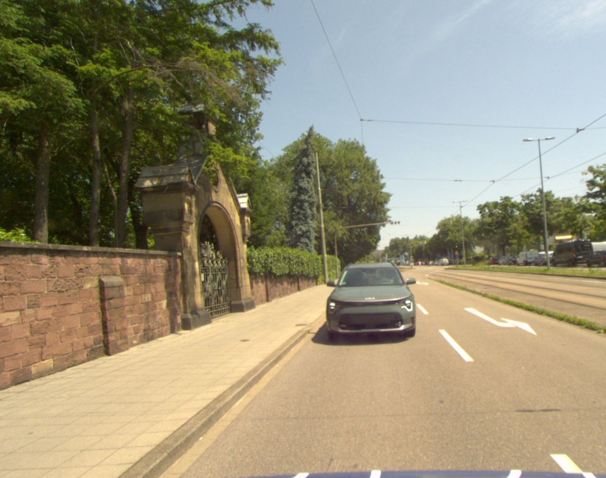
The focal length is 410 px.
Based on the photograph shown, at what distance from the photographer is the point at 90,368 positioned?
298 inches

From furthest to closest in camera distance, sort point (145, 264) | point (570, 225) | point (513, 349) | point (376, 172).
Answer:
1. point (376, 172)
2. point (570, 225)
3. point (145, 264)
4. point (513, 349)

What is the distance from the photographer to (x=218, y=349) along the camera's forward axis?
8561mm

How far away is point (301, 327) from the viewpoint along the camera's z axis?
1120 centimetres

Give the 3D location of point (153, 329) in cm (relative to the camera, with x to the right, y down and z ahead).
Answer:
(-309, 198, 952)

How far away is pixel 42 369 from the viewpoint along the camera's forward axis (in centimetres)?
666

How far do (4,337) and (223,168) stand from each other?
515 centimetres

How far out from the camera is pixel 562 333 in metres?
8.03

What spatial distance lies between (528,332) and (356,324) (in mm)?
4425

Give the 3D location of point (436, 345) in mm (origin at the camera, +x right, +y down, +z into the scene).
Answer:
(2734, 2140, 7877)

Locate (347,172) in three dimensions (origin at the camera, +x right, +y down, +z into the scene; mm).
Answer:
(5495, -7444, 47170)

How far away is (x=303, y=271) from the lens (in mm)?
24706

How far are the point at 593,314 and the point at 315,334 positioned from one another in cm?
761

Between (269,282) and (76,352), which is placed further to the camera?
(269,282)

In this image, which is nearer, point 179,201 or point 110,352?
point 110,352

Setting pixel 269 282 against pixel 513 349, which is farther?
pixel 269 282

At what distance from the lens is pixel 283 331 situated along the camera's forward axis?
1062 cm

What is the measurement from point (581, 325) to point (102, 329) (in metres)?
9.87

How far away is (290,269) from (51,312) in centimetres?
1510

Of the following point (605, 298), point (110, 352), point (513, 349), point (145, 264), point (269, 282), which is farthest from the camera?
point (269, 282)

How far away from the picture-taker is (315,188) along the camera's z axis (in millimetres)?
39873

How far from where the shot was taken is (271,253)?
18.2m

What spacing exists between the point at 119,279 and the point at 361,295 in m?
4.65
